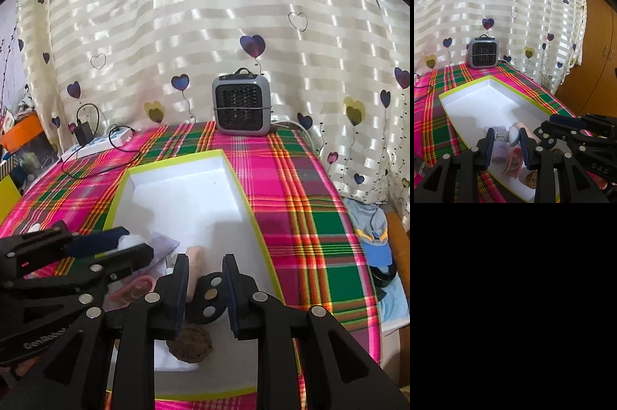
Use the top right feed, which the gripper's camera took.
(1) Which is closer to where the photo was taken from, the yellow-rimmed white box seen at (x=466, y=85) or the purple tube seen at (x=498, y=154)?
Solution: the purple tube
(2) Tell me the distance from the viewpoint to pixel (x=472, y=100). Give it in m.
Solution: 0.214 metres
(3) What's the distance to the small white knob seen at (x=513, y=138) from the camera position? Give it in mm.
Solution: 102 millimetres
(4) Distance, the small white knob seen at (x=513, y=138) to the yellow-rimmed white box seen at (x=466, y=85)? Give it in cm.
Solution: 17.8 centimetres
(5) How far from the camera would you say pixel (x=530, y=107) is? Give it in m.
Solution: 0.210 metres
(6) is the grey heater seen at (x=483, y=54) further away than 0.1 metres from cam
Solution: yes
